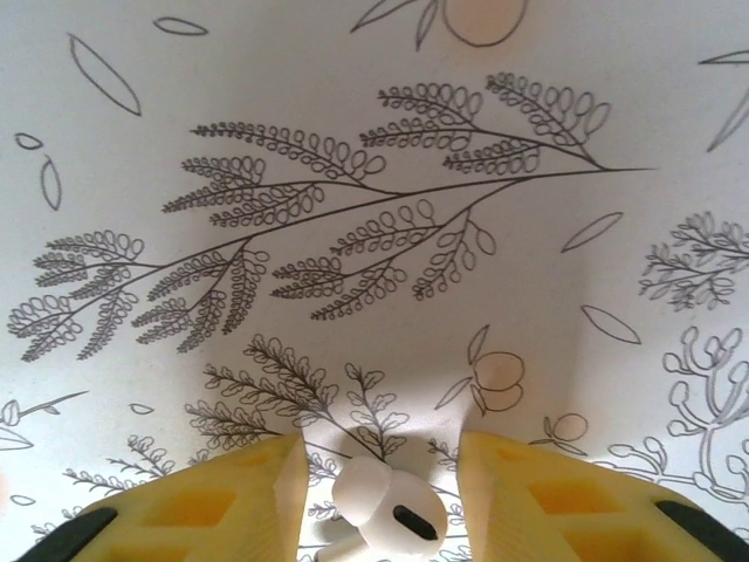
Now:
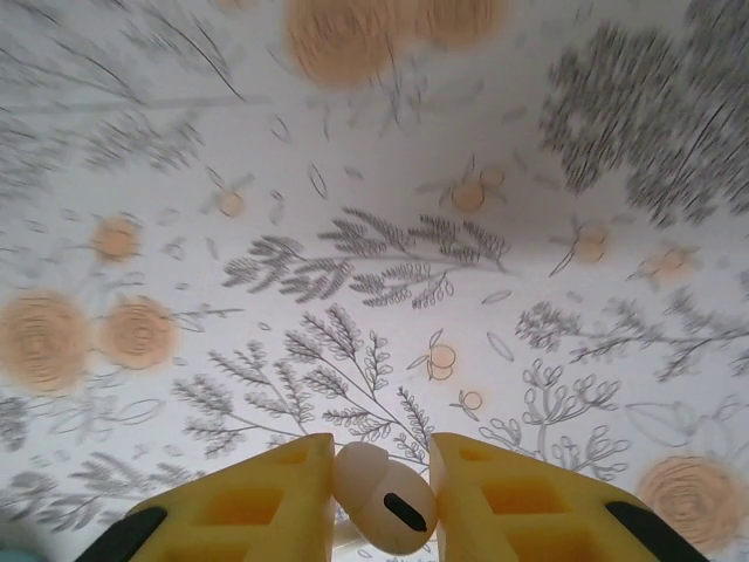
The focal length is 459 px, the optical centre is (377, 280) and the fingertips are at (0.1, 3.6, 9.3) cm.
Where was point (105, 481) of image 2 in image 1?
out of view
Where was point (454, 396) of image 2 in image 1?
[535, 428]
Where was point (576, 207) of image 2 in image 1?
out of view
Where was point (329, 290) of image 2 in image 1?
[235, 313]
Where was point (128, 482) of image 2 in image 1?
out of view
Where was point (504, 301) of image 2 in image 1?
[611, 234]
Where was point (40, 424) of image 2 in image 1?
out of view
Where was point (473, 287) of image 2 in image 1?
[537, 223]
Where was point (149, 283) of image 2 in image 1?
out of view
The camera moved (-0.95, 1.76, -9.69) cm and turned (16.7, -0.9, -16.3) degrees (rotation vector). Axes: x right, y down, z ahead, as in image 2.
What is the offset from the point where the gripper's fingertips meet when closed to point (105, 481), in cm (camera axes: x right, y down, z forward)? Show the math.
Match in image 1: out of view, so can't triangulate
Depth by eye ≈ 18.6 cm
Right of the camera ≈ -11.2 cm
Down from the camera ≈ 8.3 cm
Offset = (right, down, depth) - fingertips = (-11.2, 8.3, 18.6) - (0.1, 3.6, 9.3) = (-11.3, 4.7, 9.3) cm
Is that point where the fingertips would close? no
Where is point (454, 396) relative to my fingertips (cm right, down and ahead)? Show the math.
Match in image 1: (535, 428)
Lens distortion: small
With the camera's turn undone = (535, 428) rotated by (-16.7, 0.9, 16.3) degrees = (493, 646)
Parallax in y = 646 - 396 = 250 px
Pixels from centre = 646 - 280 = 366 px
Depth = (focal length · move down - pixels from centre · move ahead) / parallax = (459 · 1.76 - 366 · (-9.69)) / 250 = (807.84 - (-3546.54)) / 250 = 4354.38 / 250 = 17.4 cm
Right of the camera = (x - centre x) · depth / focal length = (454 - 377) · 17.4 / 459 = 2.9 cm
Down from the camera = (y - centre y) · depth / focal length = (396 - 280) · 17.4 / 459 = 4.4 cm
Offset = (right, down, depth) - fingertips = (2.9, 4.4, 17.4) - (0.1, 3.6, 9.3) = (2.8, 0.8, 8.1) cm
Is that point where the fingertips would close? no
